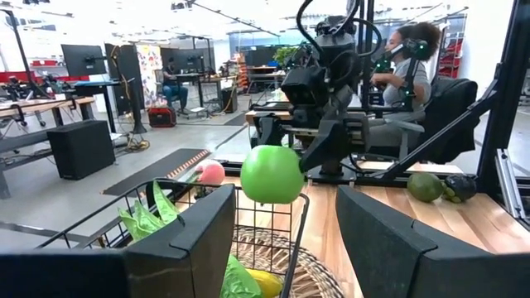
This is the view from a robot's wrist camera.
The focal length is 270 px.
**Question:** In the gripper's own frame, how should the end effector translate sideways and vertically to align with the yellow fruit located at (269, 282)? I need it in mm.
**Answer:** left 7 millimeters / down 228 millimeters

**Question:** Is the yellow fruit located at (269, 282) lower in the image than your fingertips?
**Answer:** yes

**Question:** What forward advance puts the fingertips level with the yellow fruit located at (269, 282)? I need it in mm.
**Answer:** 175 millimeters

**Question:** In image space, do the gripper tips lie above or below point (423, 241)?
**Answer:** above

